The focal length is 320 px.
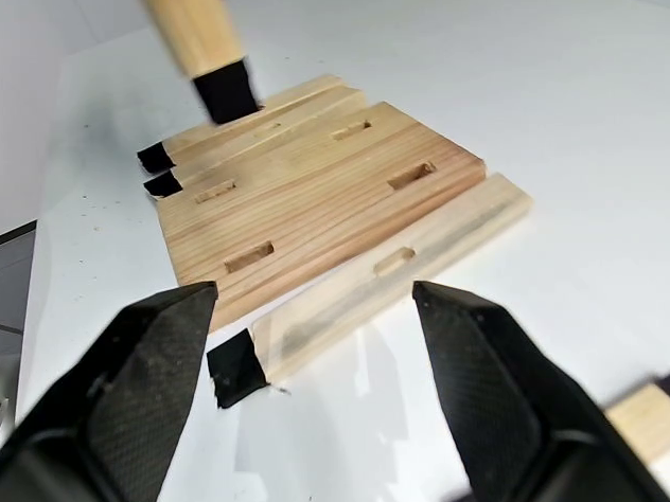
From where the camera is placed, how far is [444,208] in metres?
0.218

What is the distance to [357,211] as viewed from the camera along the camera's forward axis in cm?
22.7

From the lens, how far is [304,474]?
15.1 cm

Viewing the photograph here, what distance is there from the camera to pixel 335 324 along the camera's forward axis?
0.180m

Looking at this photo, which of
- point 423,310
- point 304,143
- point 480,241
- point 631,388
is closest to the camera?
point 423,310

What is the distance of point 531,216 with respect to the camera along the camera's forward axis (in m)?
0.233

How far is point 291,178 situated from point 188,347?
0.651ft

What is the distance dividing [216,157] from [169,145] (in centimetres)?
7.5

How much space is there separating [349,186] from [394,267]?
7.8cm

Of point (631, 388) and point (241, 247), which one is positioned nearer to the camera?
point (631, 388)

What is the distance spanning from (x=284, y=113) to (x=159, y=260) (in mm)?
192

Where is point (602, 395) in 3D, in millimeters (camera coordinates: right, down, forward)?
(132, 71, 156)

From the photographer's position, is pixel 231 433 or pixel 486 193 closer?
pixel 231 433

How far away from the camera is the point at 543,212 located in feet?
0.768

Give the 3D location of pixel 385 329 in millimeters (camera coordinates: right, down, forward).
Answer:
(31, 49, 196)

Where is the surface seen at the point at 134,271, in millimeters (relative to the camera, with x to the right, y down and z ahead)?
(-160, 17, 254)

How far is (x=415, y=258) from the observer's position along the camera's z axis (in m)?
0.201

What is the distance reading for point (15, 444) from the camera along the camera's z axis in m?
0.044

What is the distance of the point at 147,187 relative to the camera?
298mm

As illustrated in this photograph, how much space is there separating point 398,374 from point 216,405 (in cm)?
10.5

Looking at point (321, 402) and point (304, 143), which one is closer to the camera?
point (321, 402)

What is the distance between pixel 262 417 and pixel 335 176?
175mm

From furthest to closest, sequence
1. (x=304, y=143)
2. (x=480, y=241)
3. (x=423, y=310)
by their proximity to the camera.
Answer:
(x=304, y=143) → (x=480, y=241) → (x=423, y=310)
